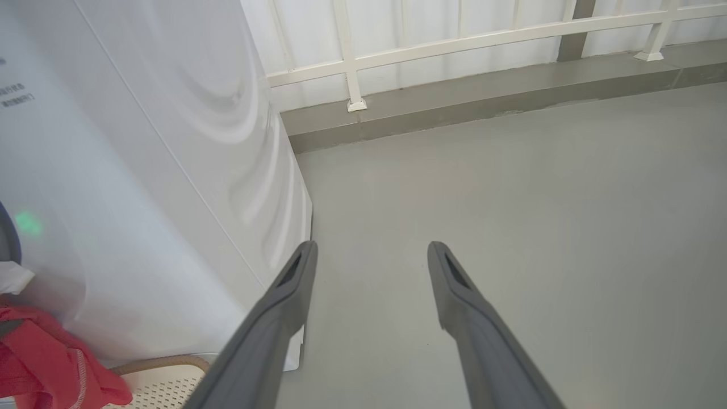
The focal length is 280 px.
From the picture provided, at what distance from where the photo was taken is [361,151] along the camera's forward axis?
0.928m

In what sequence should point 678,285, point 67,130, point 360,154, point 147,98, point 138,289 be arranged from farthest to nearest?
point 360,154, point 678,285, point 138,289, point 147,98, point 67,130

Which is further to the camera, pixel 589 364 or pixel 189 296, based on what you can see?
pixel 589 364

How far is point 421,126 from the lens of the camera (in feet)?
3.155

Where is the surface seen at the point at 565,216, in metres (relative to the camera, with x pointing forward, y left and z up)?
(0.594, -0.435, -0.024)

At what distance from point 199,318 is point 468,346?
13.16 inches

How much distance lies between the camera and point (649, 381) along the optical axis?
36.0 cm

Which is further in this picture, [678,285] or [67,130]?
[678,285]

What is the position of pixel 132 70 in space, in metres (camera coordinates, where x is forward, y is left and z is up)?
(0.201, 0.172, 0.101)

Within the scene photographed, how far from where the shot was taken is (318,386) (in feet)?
1.422

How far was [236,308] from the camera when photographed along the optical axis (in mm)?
304

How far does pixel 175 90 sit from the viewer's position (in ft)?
0.813

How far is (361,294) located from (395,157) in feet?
1.536

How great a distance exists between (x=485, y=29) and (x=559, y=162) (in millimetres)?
561

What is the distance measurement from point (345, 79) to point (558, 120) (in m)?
0.723

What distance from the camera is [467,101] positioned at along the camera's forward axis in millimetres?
935

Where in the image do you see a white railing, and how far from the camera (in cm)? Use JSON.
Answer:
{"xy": [455, 40], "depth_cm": 91.7}

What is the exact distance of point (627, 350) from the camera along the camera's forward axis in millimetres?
393
